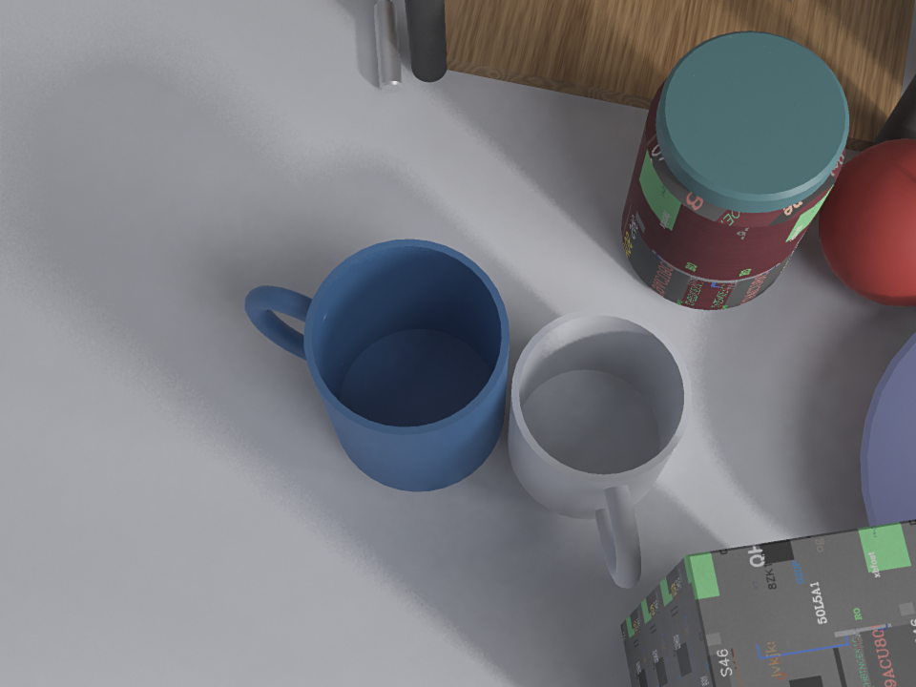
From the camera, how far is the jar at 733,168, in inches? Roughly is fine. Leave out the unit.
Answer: 20
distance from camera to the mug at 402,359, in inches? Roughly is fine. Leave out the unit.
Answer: 24
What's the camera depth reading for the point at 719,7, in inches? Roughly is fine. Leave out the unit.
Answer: 26
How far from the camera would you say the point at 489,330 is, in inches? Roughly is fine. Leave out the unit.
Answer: 22
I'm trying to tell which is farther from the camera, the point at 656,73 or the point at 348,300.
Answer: point at 656,73
